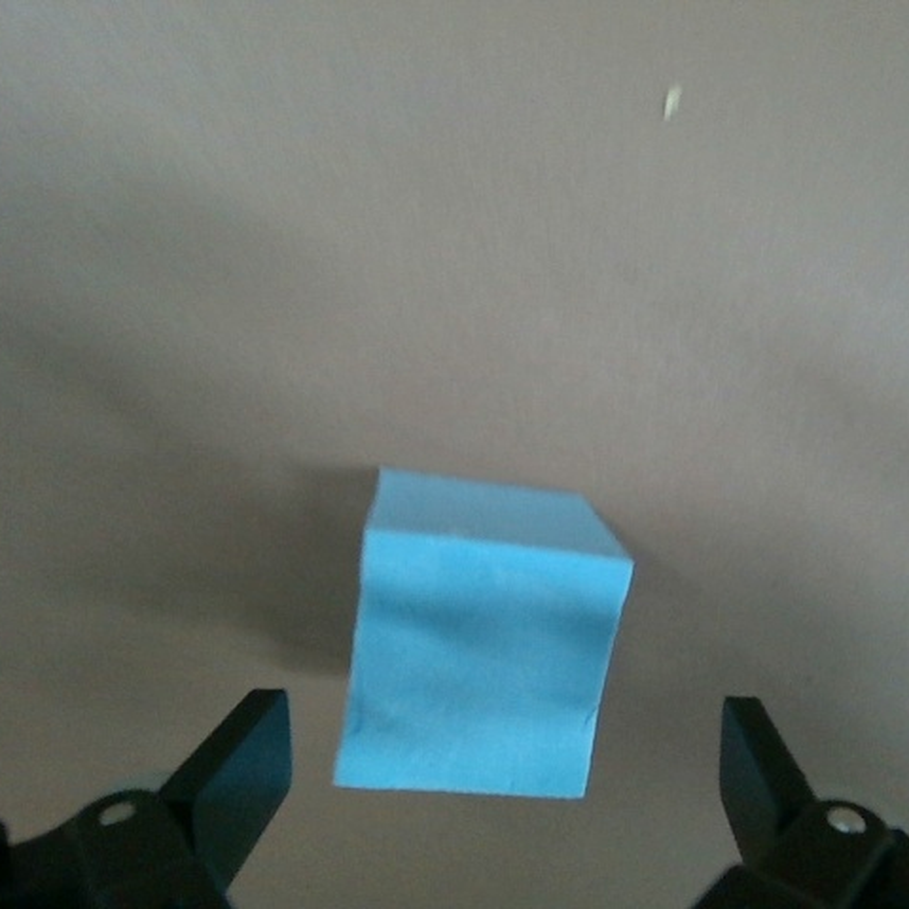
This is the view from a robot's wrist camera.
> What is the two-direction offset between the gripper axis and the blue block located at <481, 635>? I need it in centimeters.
0.5 centimeters left, 2.7 centimeters up
